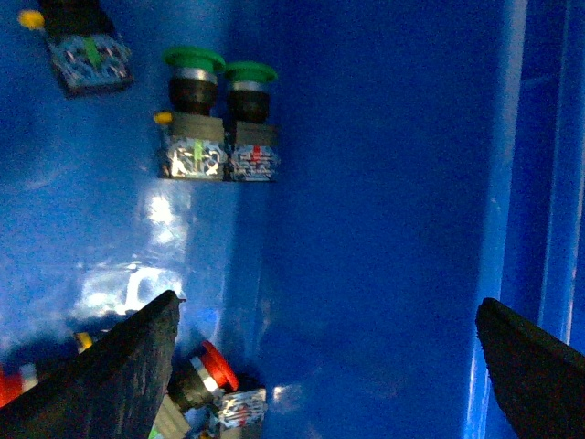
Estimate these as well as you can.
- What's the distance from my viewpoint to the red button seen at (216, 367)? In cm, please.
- 22.6 cm
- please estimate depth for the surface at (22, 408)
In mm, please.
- 63 mm
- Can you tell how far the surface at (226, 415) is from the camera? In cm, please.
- 23.0 cm
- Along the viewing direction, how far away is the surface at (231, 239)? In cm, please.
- 26.0 cm
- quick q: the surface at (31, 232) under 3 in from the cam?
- nope
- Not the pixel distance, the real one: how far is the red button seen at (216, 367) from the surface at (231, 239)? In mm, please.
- 85 mm
